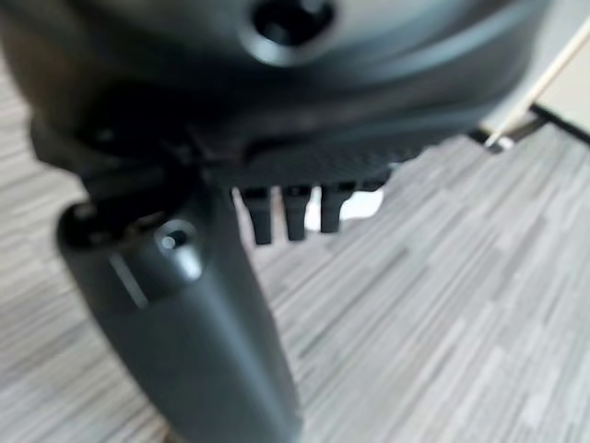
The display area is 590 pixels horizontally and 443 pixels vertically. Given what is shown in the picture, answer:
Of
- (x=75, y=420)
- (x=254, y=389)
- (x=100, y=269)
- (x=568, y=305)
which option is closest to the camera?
(x=100, y=269)

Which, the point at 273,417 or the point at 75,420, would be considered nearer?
the point at 273,417

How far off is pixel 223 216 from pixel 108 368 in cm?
60.5

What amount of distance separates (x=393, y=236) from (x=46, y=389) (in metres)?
0.813

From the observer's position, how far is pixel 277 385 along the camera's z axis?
0.087m

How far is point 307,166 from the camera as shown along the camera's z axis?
0.222 ft

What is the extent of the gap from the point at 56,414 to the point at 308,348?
0.459 meters

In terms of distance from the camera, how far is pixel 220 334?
2.64 inches

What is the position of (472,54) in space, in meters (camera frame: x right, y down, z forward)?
(0.031, -0.031, 0.048)

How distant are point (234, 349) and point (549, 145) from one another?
1.442 meters

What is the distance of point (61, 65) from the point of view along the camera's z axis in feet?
0.165

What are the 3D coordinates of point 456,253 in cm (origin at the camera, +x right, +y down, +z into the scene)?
(45.5, 6.1, 77.9)

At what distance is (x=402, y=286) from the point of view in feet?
2.299

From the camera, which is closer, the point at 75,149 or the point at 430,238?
the point at 75,149

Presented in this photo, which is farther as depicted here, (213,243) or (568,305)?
(568,305)

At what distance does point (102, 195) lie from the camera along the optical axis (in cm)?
6.7

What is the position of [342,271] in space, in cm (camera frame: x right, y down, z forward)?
(12.1, 10.1, 69.4)

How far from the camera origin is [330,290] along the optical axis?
664mm

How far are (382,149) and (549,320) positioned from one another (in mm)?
943

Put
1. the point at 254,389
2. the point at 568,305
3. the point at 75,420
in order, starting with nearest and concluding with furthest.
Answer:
the point at 254,389 < the point at 75,420 < the point at 568,305

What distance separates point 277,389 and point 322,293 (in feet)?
1.910

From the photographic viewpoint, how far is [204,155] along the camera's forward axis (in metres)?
0.063

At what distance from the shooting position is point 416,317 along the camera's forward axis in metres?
0.664
